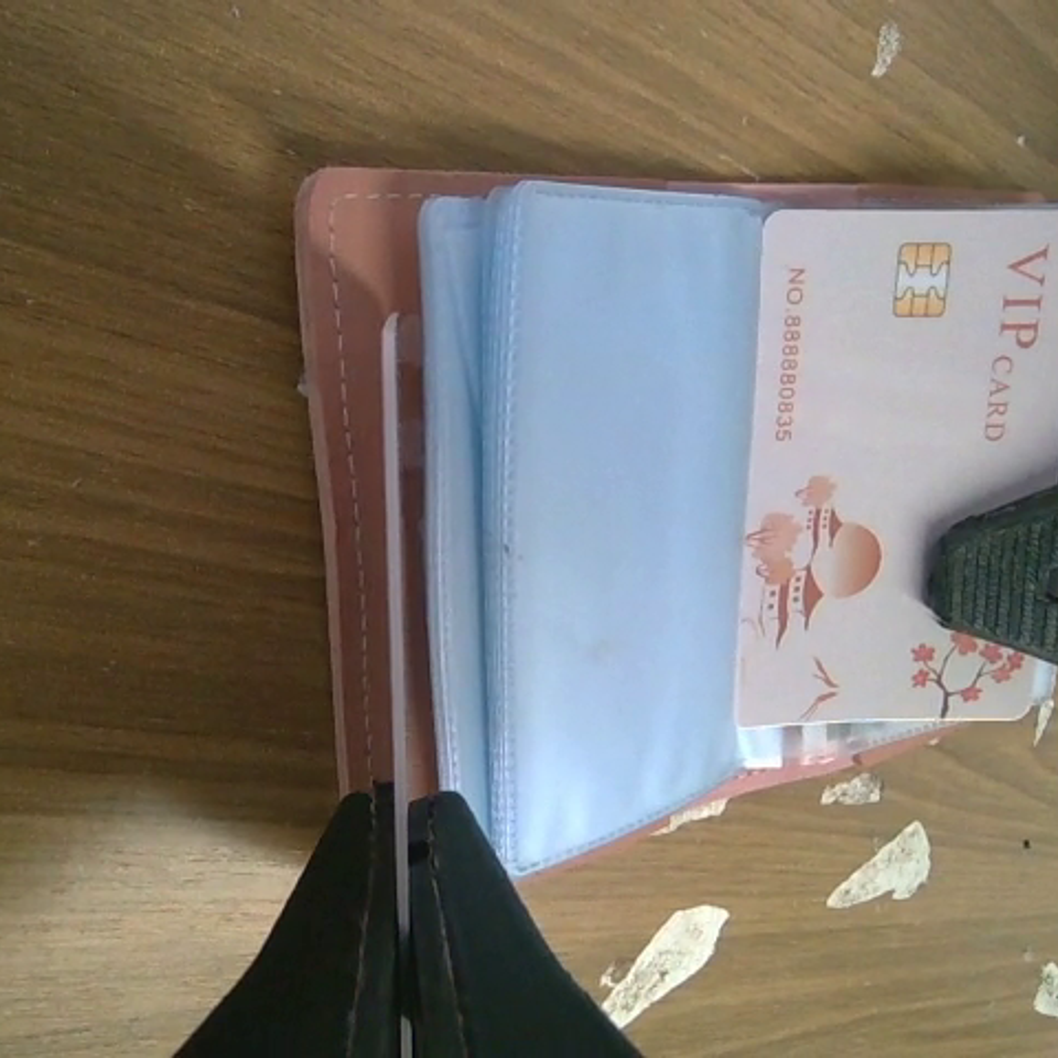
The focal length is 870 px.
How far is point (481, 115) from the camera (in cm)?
11.5
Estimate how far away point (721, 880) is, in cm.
16.2
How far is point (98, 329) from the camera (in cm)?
9.8
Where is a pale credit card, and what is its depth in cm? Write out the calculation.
Position in the image: (915, 342)
Endpoints: (893, 720), (927, 209)
Size in pixels = √((927 - 893)² + (720 - 209)²) = 512 px
Real size ≈ 8.5 cm
Distance = focal length × real size / size in pixels = 870 × 8.5 / 512 = 14.4 cm
